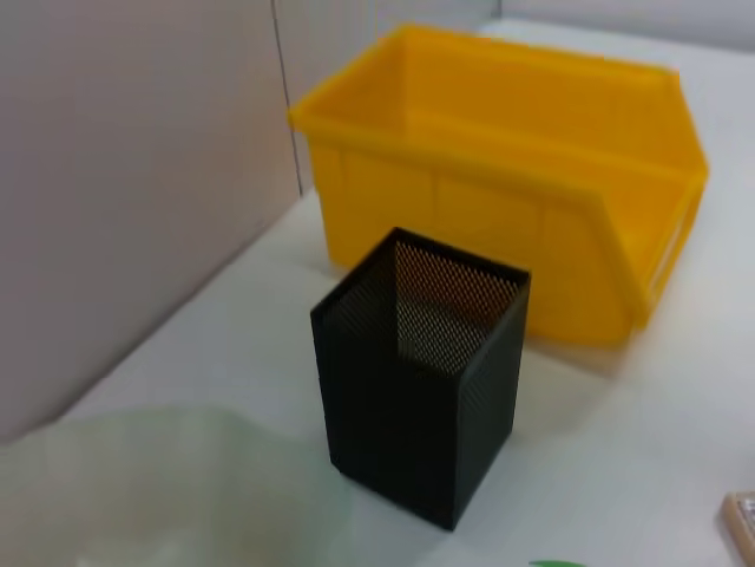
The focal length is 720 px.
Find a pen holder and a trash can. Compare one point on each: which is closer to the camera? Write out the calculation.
Pen holder: pixel (419, 389), depth ≈ 28.8 cm
Trash can: pixel (506, 176), depth ≈ 36.3 cm
Compare the depths: 28.8 < 36.3
Closer to the camera: pen holder
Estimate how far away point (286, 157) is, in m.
0.532
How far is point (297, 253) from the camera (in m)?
0.512
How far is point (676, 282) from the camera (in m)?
0.465
